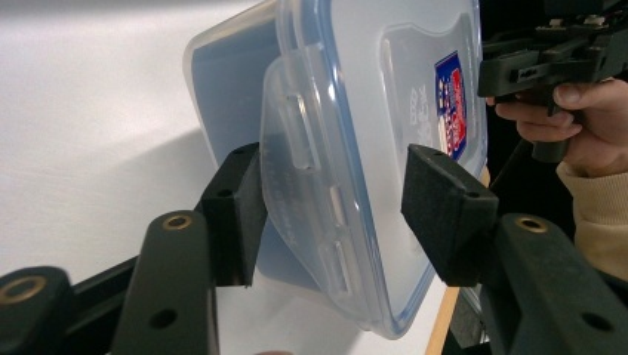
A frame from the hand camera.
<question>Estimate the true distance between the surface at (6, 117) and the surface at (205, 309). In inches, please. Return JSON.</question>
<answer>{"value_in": 4.9}</answer>
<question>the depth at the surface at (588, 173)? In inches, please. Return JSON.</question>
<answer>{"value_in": 11.8}</answer>
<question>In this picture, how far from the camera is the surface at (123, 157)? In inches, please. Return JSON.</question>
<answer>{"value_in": 5.4}</answer>
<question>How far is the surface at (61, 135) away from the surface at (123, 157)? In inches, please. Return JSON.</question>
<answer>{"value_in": 0.9}</answer>
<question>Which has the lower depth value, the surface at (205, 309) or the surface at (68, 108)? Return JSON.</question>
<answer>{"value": "surface at (205, 309)"}</answer>
